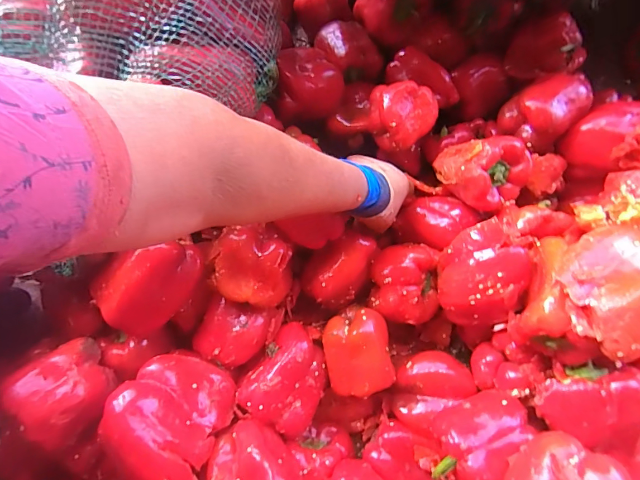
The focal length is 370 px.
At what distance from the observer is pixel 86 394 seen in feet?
1.239

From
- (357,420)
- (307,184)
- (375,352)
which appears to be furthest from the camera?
(357,420)

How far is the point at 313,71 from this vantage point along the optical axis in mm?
497

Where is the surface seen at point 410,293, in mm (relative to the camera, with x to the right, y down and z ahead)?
(111, 65, 454)

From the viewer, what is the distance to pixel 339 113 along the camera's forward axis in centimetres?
54.4

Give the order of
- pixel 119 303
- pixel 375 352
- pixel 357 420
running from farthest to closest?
pixel 357 420, pixel 375 352, pixel 119 303

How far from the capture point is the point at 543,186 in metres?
0.463

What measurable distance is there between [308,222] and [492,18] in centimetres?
37.7

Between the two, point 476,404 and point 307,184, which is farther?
point 476,404

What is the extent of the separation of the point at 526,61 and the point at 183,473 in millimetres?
647

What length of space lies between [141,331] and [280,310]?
0.544 ft

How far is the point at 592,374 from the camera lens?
37.6cm

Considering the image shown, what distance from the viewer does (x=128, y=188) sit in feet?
0.599

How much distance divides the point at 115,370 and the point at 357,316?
0.949ft

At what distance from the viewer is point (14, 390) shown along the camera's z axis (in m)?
0.354

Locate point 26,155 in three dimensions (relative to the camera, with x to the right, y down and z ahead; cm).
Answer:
(-11.2, -3.2, 14.2)

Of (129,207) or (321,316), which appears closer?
(129,207)

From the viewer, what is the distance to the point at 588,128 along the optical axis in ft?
1.508

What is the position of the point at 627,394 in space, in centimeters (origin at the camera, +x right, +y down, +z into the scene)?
(28.6, 14.4, 34.7)

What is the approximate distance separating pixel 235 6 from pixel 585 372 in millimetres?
505

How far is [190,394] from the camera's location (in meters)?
0.403

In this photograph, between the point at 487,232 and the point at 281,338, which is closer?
the point at 487,232

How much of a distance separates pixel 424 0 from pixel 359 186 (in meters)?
0.359
